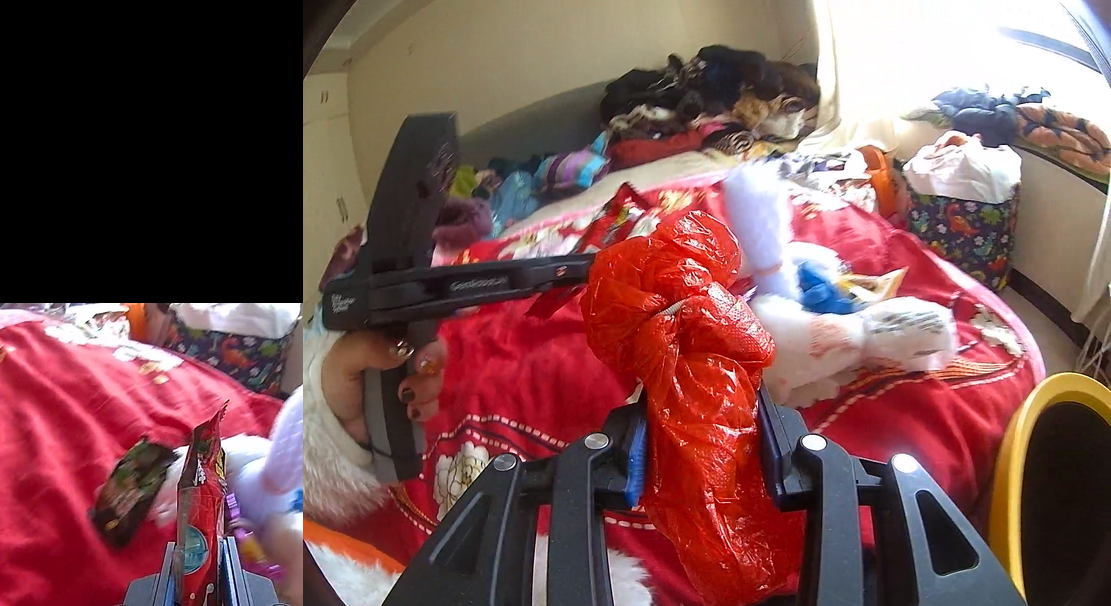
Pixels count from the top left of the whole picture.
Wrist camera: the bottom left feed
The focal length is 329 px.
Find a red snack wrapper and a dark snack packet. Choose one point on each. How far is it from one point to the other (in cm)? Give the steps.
Red snack wrapper: at (200, 520), depth ≈ 10.6 cm
Dark snack packet: at (136, 490), depth ≈ 21.5 cm
Difference across the image ≈ 4.1 cm
Depth difference = 21.5 - 10.6 = 10.9 cm
Total distance = √(difference across the image² + depth difference²) = √(4.1² + 10.9²) = 11.6 cm
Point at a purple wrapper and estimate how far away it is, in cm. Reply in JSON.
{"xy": [253, 546], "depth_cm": 21.2}
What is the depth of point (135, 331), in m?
1.51
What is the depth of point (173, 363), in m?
0.50
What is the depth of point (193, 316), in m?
1.12
